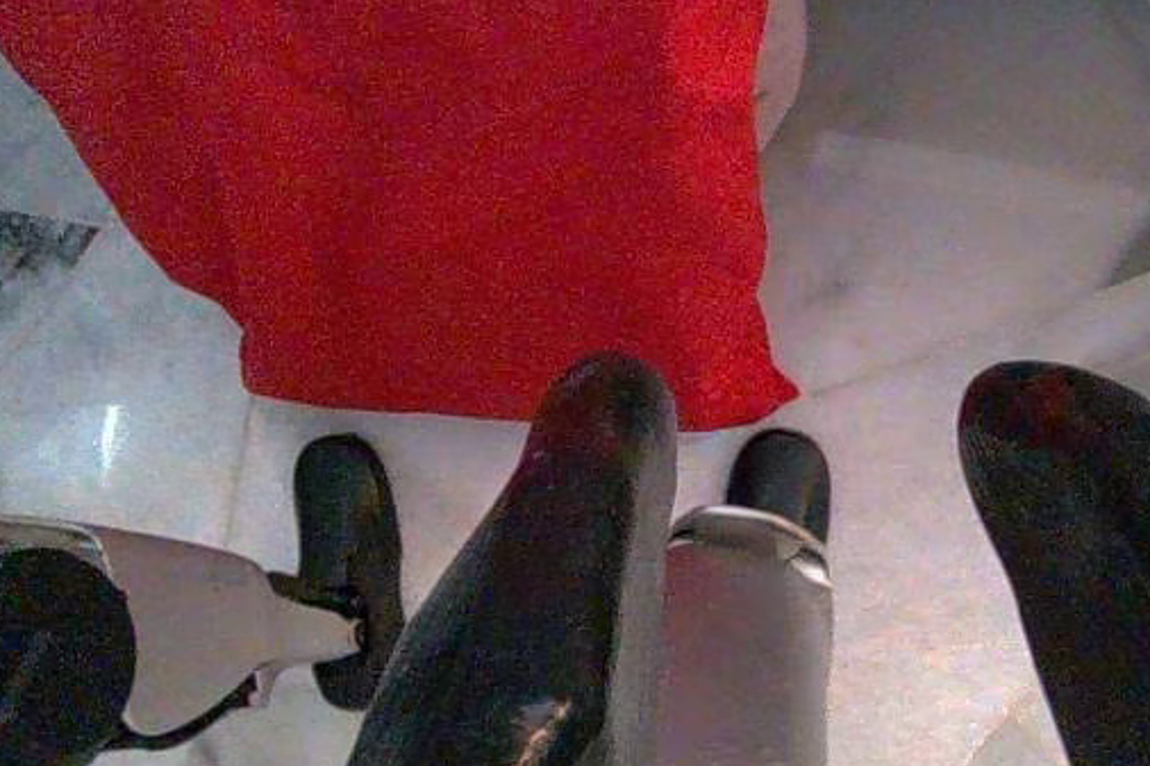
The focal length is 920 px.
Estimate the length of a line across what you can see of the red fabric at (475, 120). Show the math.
Physical size ~ 31.0 cm
Opposite edges: (62, 120), (751, 120)
Size in pixels = 751 - 62 = 689 px
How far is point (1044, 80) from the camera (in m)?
0.620
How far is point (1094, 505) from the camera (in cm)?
7.3
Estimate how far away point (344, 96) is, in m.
0.349
